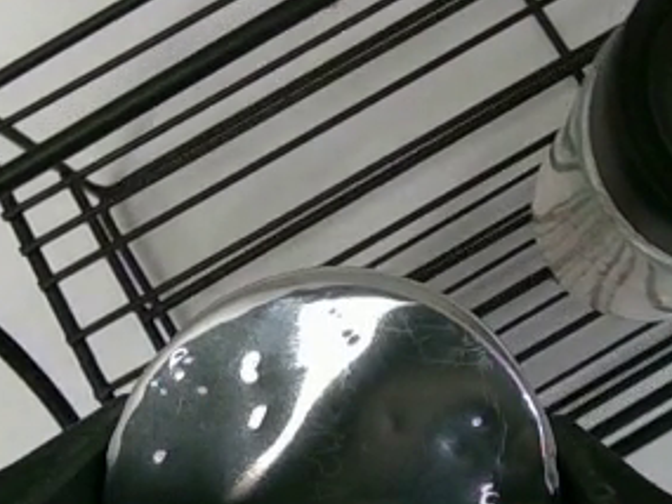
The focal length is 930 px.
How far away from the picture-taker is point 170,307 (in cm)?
41.6

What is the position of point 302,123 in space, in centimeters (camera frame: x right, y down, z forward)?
(-1.5, -5.8, 43.3)

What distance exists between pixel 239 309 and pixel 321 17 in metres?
0.346

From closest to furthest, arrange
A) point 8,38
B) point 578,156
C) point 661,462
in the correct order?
point 578,156 → point 661,462 → point 8,38

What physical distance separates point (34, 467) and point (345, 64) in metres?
0.345

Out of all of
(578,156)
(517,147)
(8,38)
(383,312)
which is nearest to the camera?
(383,312)

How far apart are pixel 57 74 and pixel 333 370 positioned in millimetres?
373

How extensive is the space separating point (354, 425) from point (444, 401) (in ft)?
0.037

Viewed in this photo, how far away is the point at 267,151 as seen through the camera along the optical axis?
433mm

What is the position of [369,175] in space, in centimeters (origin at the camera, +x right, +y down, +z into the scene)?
(1.6, -3.4, 42.7)

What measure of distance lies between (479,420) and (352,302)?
0.021m

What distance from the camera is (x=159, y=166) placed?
0.431 meters

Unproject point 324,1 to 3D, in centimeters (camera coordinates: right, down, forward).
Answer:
(-0.2, -4.9, 18.5)

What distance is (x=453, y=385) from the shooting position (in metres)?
0.112

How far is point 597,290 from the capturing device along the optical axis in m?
0.240

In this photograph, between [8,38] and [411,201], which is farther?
[8,38]

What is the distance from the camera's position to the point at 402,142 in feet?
1.404

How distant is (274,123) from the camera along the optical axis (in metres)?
0.434

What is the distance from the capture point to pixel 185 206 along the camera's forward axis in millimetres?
430

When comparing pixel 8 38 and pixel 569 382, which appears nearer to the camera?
pixel 569 382

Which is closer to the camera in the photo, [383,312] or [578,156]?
[383,312]

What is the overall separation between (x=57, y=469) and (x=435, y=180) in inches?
12.92

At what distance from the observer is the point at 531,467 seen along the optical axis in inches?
4.40
